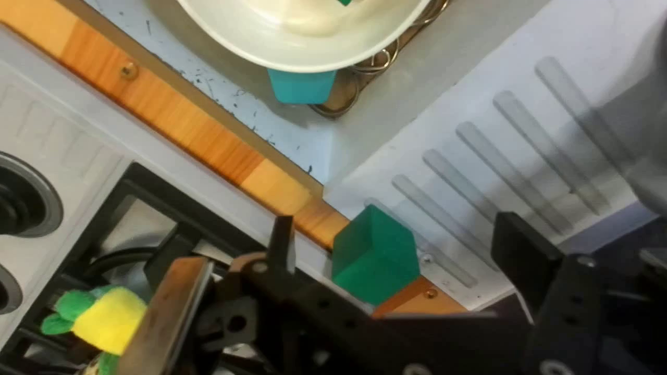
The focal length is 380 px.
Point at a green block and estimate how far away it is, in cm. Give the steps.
Location: (376, 263)
Edges: (343, 288), (406, 228)
Apparent size = √((406 - 343)² + (288 - 228)²) = 87 px
Actual size ≈ 4.2 cm
Distance from the camera = focal length · actual size / apparent size = 380 · 4.2 / 87 = 18.3 cm
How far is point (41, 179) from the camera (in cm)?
17.0
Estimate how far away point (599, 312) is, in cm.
8.4
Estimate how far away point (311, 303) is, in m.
0.090
